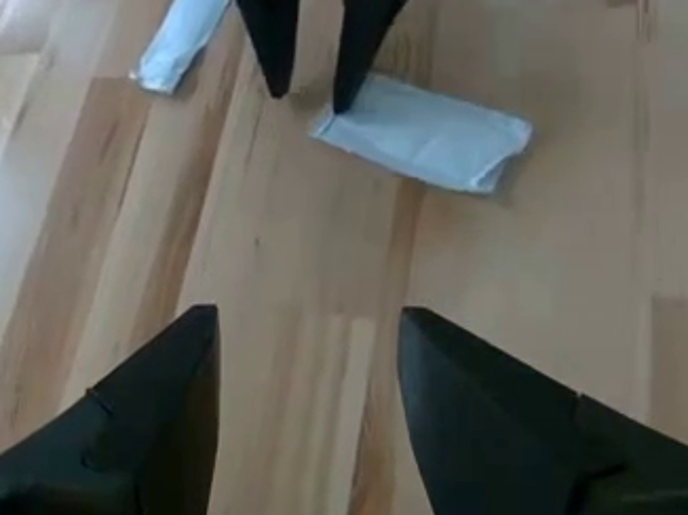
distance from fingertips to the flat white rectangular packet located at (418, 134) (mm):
202
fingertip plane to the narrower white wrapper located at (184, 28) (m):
0.288
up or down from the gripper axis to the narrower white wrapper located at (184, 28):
up
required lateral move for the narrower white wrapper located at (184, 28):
left
